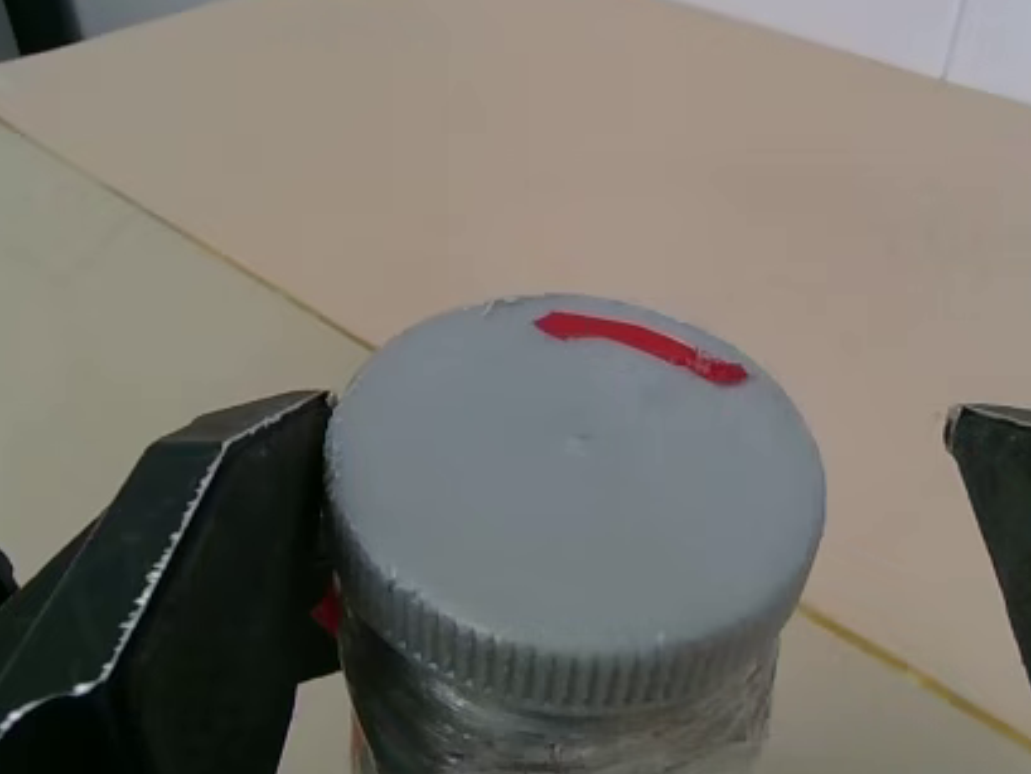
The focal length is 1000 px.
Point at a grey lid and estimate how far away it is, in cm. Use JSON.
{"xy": [573, 490], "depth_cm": 8.0}
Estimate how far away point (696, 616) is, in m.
0.075
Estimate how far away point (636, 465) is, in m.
0.084
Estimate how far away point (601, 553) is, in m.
0.075
